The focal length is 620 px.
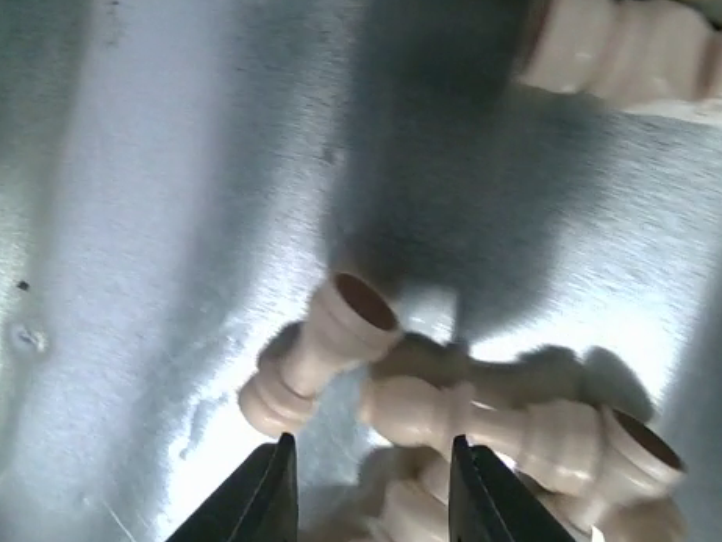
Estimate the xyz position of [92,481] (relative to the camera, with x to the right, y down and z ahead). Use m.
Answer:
(-0.058, 0.046, 0.133)

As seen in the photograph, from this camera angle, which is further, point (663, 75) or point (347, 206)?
point (347, 206)

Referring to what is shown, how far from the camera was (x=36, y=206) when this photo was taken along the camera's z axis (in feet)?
0.388

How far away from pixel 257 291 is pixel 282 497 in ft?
0.152

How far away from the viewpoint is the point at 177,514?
0.134 meters

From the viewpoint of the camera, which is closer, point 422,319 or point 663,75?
point 663,75

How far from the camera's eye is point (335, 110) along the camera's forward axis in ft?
0.359

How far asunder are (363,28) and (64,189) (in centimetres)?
6.4

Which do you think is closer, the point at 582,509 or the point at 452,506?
the point at 452,506

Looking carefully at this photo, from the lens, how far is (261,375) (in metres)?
0.115

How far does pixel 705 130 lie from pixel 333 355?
0.248 ft

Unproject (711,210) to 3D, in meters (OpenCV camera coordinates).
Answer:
(0.063, -0.011, 0.108)

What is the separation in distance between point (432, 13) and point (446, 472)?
0.084m

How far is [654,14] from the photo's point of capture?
0.087 meters

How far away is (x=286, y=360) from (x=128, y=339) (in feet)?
0.113

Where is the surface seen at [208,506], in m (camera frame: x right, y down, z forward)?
(-0.017, 0.027, 0.070)

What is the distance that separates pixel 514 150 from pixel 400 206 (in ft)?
0.074

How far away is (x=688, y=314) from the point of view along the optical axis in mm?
113

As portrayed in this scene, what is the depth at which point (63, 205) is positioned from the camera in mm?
118

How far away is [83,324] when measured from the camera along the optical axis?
12.4 cm

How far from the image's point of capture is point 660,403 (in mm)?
118
